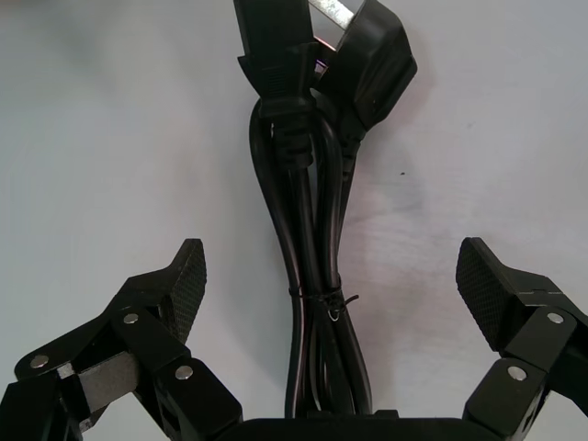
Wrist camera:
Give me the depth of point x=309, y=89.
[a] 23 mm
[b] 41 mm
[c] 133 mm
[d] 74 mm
[c] 133 mm
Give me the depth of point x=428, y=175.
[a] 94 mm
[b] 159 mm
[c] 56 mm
[b] 159 mm
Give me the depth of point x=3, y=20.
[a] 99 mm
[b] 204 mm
[b] 204 mm
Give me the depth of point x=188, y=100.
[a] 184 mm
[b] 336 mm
[a] 184 mm
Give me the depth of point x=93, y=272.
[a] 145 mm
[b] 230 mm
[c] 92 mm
[b] 230 mm
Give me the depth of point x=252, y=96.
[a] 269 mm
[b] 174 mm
[b] 174 mm
